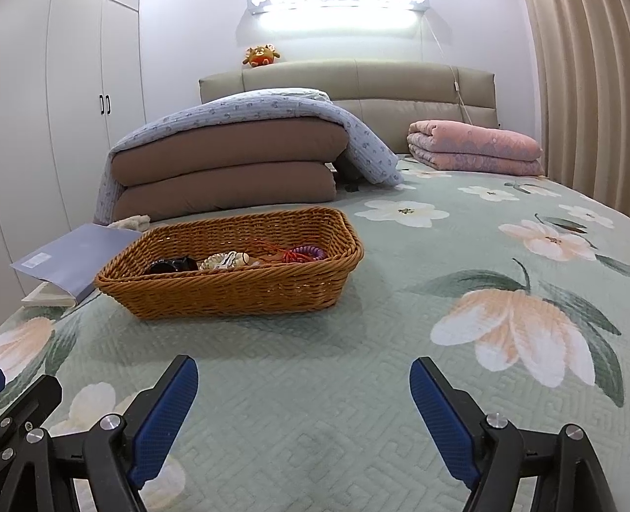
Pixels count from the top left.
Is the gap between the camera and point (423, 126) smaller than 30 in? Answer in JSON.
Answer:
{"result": false}
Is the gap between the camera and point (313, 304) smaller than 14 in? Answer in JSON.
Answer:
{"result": true}
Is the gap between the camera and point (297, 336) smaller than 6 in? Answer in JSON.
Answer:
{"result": false}
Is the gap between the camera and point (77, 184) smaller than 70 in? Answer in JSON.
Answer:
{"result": true}
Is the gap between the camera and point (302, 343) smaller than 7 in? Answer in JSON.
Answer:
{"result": false}
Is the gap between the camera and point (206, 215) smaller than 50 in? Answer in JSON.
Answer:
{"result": true}
